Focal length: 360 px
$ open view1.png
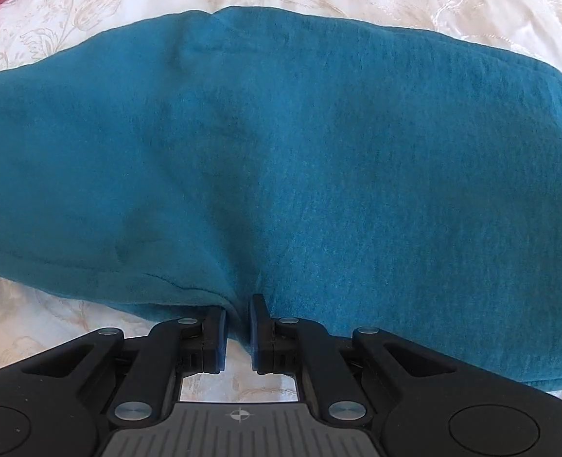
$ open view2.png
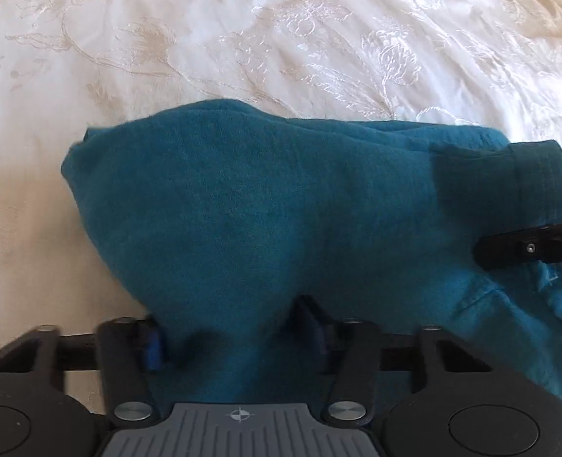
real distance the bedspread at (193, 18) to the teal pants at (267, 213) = 7 inches
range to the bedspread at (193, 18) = 9 inches
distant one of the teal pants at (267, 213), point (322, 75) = Point (322, 75)
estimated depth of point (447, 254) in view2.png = 7 inches
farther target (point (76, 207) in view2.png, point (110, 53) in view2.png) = Point (110, 53) in view2.png
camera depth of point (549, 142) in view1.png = 7 inches
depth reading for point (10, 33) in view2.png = 7 inches
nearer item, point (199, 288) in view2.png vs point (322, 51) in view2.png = Point (199, 288) in view2.png
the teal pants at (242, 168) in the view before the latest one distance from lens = 8 inches
